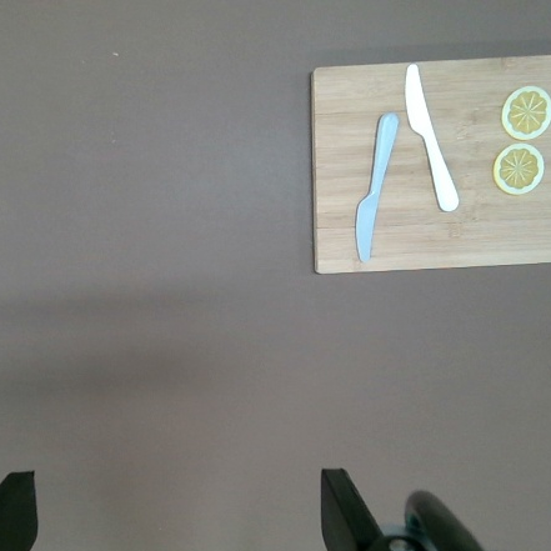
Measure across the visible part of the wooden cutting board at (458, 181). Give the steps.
Physical span ≈ 23.9 cm
Edge pixels: (453, 61), (463, 265)
Span in the image = √((463 − 453)² + (265 − 61)²) = 204 px
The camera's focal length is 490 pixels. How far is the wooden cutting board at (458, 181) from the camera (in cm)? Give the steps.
Distance = focal length × physical span ÷ span in the image = 490 × 23.9 ÷ 204 = 57.4 cm
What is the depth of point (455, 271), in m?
0.602
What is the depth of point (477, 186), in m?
0.577
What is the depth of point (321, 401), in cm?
63.1
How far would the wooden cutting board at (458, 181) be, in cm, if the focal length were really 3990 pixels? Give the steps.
Distance = focal length × physical span ÷ span in the image = 3990 × 23.9 ÷ 204 = 467.5 cm
